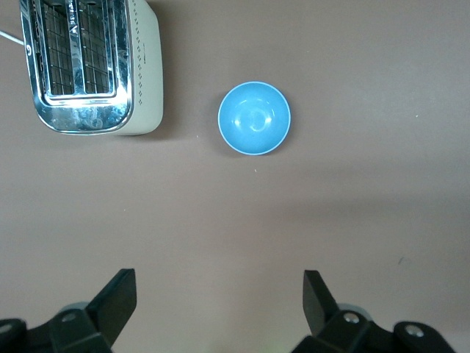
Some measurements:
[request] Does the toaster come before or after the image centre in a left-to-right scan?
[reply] Before
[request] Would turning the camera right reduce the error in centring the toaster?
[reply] No
